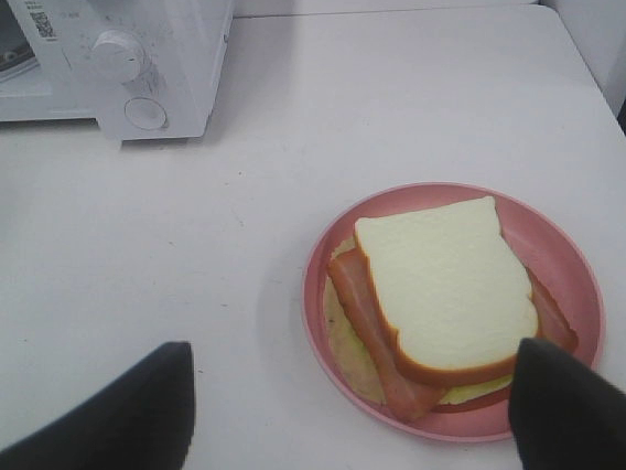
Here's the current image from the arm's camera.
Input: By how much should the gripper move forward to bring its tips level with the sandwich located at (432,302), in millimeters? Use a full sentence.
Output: The forward offset of the sandwich located at (432,302) from the gripper's fingertips along the gripper's pointing direction is 214 millimeters.
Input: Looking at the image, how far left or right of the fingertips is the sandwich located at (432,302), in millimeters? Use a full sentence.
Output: The sideways correction needed to align the end effector with the sandwich located at (432,302) is 56 millimeters right.
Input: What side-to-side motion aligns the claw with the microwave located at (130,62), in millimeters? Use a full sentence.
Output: Measured sideways from the fingers, the position of the microwave located at (130,62) is 168 millimeters left.
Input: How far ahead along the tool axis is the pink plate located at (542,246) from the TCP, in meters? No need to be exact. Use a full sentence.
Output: The gripper's remaining advance to be level with the pink plate located at (542,246) is 0.29 meters.
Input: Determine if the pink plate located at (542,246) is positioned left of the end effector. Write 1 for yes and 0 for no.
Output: 0
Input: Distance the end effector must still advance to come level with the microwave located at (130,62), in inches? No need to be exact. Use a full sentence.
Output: Depth-wise, along the approach, the microwave located at (130,62) lies in front of the fingers by 14 inches.
